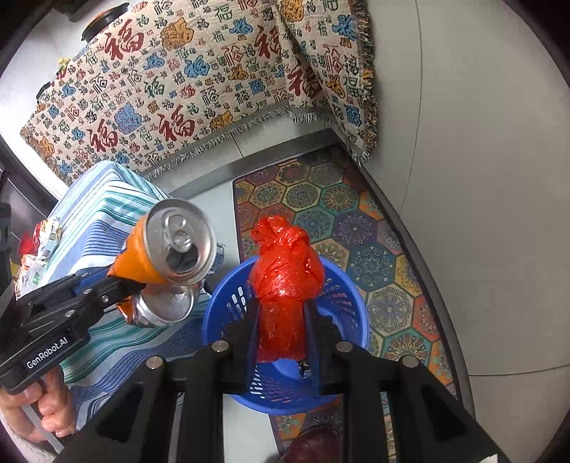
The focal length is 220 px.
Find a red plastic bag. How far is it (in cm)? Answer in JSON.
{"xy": [288, 274], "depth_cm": 11.6}
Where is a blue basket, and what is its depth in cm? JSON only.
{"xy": [278, 389], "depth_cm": 34.0}
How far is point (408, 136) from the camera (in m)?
0.31
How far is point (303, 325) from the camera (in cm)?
10.4
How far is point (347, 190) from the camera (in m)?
0.70
